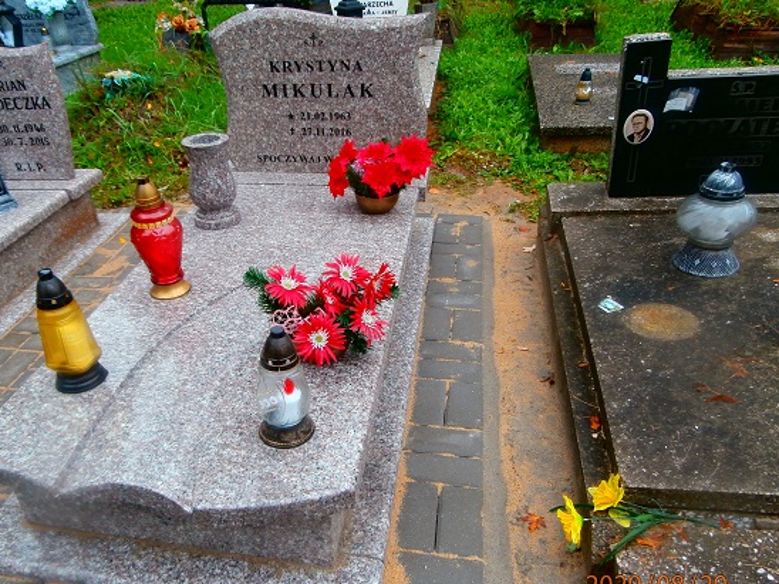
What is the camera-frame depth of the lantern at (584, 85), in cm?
358.1
